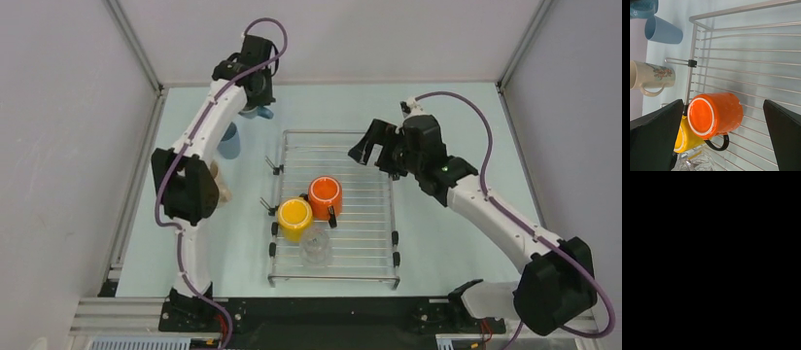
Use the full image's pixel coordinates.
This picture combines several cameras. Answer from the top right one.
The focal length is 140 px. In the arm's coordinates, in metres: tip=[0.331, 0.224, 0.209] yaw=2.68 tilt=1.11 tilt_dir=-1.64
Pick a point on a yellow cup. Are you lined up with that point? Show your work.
Yellow cup: pixel (683, 140)
Where the gripper would land, going straight down: (778, 99)
Error right in the image ≈ -0.156 m
Error up in the image ≈ -0.082 m
Image right, in the arm's axes = (cos(yaw), sin(yaw)) = (cos(2.68), sin(2.68)) = (-0.895, 0.445)
Image up, in the arm's axes = (-sin(yaw), cos(yaw)) = (-0.445, -0.895)
Move = error right × image right + error up × image up = -0.156 × (-0.895, 0.445) + (-0.082) × (-0.445, -0.895) = (0.176, 0.004) m
Target = tip + move = (0.331, 0.224) + (0.176, 0.004) = (0.507, 0.228) m
Length of the move = √(0.176² + 0.004²) = 0.176 m
Lined up (within 0.02 m)? 0.176 ≥ 0.02, so no
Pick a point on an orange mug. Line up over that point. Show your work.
Orange mug: pixel (716, 114)
Where the gripper would land, going straight down: (778, 99)
Error right in the image ≈ -0.066 m
Error up in the image ≈ -0.023 m
Image right, in the arm's axes = (cos(yaw), sin(yaw)) = (cos(2.68), sin(2.68)) = (-0.895, 0.445)
Image up, in the arm's axes = (-sin(yaw), cos(yaw)) = (-0.445, -0.895)
Move = error right × image right + error up × image up = -0.066 × (-0.895, 0.445) + (-0.023) × (-0.445, -0.895) = (0.069, -0.009) m
Target = tip + move = (0.331, 0.224) + (0.069, -0.009) = (0.400, 0.215) m
Length of the move = √(0.069² + (-0.009)²) = 0.070 m
Lined up to begin with (within 0.02 m)? 0.070 ≥ 0.02, so no
